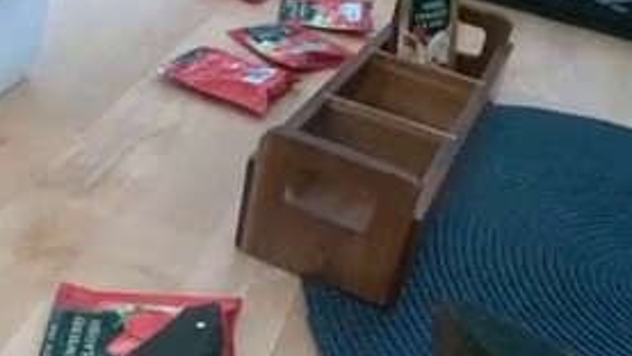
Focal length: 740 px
So is point 10,224 further from the camera than 10 cm, would you say?
Answer: yes
Point 566,53 and point 446,256: which one is nearer to the camera?
Answer: point 446,256
How much is the distance from point 566,53 to point 441,165?
Answer: 36.2 cm
which one closer to camera, point 441,165 or point 384,78?
Answer: point 441,165
I want to know how far point 446,256 is from point 384,78.
Answer: 11.4 cm
How far is point 33,46 from where the picture was taken?
Answer: 41.9 cm
